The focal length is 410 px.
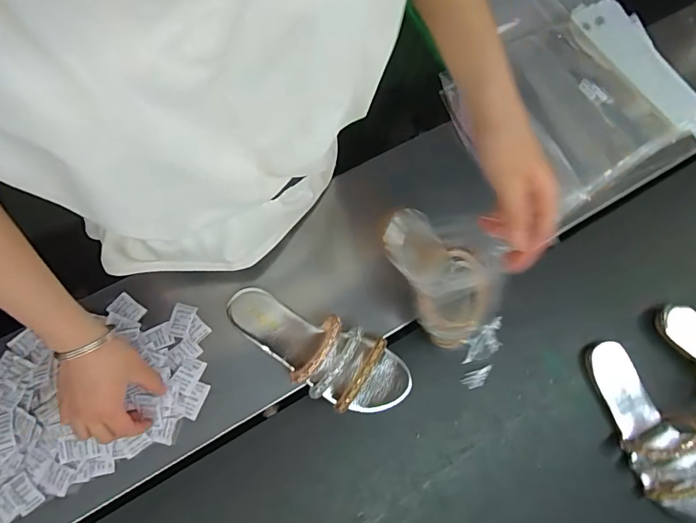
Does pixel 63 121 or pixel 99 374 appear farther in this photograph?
pixel 99 374

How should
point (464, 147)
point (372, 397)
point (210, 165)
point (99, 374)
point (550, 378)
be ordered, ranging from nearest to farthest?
point (210, 165), point (99, 374), point (372, 397), point (550, 378), point (464, 147)

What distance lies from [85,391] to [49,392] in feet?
0.367

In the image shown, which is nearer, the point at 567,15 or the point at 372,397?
the point at 372,397

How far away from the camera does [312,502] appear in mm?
516

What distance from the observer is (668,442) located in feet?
1.748

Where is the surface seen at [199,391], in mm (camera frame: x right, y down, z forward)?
(-181, 160, 514)

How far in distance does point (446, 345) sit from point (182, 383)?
328 mm

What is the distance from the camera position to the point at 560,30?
0.741 metres

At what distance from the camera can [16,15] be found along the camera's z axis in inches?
6.40

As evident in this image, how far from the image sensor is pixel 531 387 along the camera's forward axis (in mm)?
565

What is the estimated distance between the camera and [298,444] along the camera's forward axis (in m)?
0.538

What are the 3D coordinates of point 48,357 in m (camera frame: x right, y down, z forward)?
(-0.357, 0.115, 0.511)

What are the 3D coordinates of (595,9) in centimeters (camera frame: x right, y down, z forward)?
(44.2, -44.6, 71.7)

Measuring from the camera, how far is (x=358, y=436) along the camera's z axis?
0.540m

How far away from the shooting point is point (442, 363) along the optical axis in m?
0.576

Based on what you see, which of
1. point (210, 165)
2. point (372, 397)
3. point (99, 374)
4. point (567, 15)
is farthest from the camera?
point (567, 15)

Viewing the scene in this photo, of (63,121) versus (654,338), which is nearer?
(63,121)

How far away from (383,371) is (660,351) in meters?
0.416

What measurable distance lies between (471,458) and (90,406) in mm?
453

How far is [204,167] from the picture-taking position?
0.306m

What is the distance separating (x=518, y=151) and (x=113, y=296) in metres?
0.527

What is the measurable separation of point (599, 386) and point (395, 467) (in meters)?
0.307
